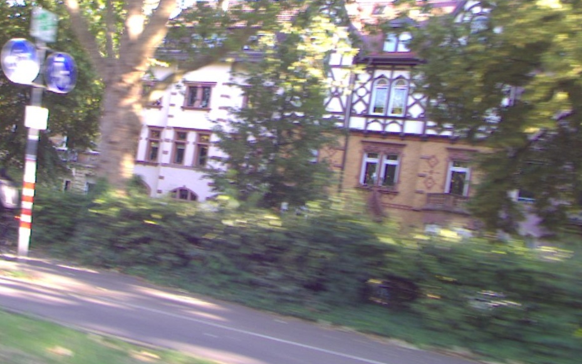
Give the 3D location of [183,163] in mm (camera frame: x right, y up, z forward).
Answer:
(-6859, 1137, 39052)

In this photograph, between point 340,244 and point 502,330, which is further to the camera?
point 340,244

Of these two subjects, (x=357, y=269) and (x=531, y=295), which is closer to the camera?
(x=531, y=295)

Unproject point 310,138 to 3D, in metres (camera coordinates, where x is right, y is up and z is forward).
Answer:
(0.71, 1.68, 25.00)

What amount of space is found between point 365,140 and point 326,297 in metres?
26.9

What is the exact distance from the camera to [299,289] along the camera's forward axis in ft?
30.2

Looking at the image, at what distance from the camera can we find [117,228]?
423 inches

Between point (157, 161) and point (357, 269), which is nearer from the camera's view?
point (357, 269)

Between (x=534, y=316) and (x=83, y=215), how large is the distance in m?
7.72

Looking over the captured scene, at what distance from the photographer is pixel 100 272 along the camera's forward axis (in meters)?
10.2

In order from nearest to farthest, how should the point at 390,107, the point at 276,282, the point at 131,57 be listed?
the point at 276,282
the point at 131,57
the point at 390,107

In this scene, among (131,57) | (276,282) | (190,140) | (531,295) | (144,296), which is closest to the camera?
(531,295)

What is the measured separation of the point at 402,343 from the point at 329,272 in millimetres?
1795

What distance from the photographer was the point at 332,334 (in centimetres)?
817

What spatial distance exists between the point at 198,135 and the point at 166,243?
1132 inches

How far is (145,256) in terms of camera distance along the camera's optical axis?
34.2 ft

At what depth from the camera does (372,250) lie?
29.4 feet

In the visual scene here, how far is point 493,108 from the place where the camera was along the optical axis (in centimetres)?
1845

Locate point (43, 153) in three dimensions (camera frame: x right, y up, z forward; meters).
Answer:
(-10.89, 1.22, 26.13)

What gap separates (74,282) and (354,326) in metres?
4.17

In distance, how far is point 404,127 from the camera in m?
34.4

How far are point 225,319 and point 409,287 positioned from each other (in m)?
3.10

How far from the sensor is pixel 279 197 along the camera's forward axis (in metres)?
21.6
